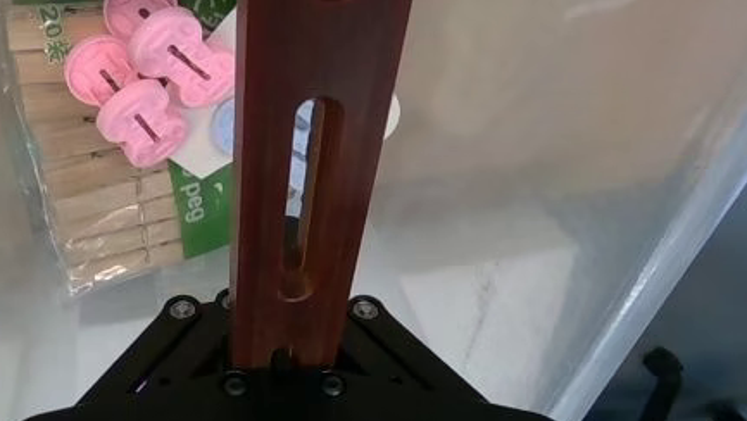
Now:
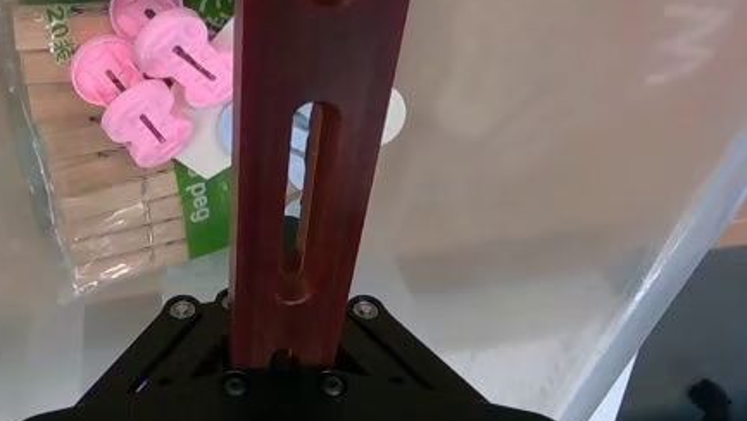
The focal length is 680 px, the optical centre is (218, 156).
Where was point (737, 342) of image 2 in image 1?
[688, 310]
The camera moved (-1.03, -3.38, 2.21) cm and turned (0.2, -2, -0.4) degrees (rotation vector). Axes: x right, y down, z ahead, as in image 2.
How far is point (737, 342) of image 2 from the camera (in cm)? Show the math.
In image 1: (688, 310)
Lens distortion: small
Corrected for the turn = (688, 310) rotated by (-0.2, 2, 0.4) degrees = (723, 320)
Shift in y = 320 - 342 = -22 px
Pixels from centre = 320 - 156 = 164 px
Depth = (focal length * move down - pixels from centre * move ahead) / shift = (680 * (-3.38) - 164 * 2.21) / (-22) = (-2298.4 - 362.44) / (-22) = -2660.84 / (-22) = 120.9 cm
